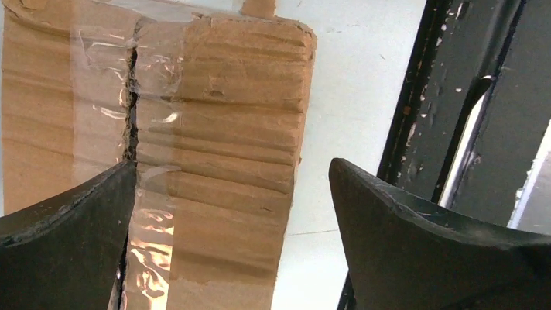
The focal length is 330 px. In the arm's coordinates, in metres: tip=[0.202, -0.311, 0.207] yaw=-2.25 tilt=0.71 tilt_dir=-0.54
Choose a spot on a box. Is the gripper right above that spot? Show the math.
Box: at (218, 116)
Where the gripper would land: (257, 107)
Offset right in the image ≈ -0.007 m
Offset up in the image ≈ 0.020 m, after correcting for the viewing angle (in raw pixels, the point is below the landing spot)
Image right, in the arm's axes = (cos(yaw), sin(yaw)) = (cos(-2.25), sin(-2.25)) = (-0.628, -0.778)
Image up, in the arm's axes = (-sin(yaw), cos(yaw)) = (0.778, -0.628)
Move = offset right · image right + offset up · image up = -0.007 · (-0.628, -0.778) + 0.020 · (0.778, -0.628) = (0.020, -0.007) m
Target = tip + move = (0.202, -0.311) + (0.020, -0.007) = (0.222, -0.318) m
Distance to move = √(0.020² + (-0.007)²) = 0.021 m
Lined up (within 0.02 m)? 0.021 ≥ 0.02, so no
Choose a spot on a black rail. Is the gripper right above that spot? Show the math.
Black rail: at (450, 77)
Where the gripper would land: (257, 107)
Offset right in the image ≈ 0.184 m
Offset up in the image ≈ 0.030 m
Image right, in the arm's axes = (cos(yaw), sin(yaw)) = (cos(-2.25), sin(-2.25)) = (-0.628, -0.778)
Image up, in the arm's axes = (-sin(yaw), cos(yaw)) = (0.778, -0.628)
Move = offset right · image right + offset up · image up = 0.184 · (-0.628, -0.778) + 0.030 · (0.778, -0.628) = (-0.092, -0.162) m
Target = tip + move = (0.202, -0.311) + (-0.092, -0.162) = (0.110, -0.473) m
Distance to move = √((-0.092)² + (-0.162)²) = 0.186 m
Lined up (within 0.02 m)? 0.186 ≥ 0.02, so no
